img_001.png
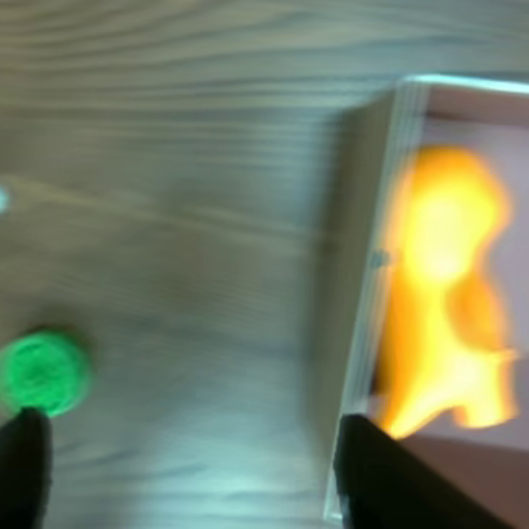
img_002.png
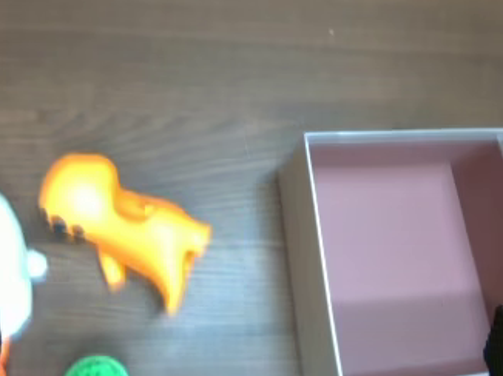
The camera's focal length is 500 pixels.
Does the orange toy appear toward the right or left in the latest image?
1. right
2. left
2
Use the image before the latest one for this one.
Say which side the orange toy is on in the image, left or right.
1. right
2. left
1
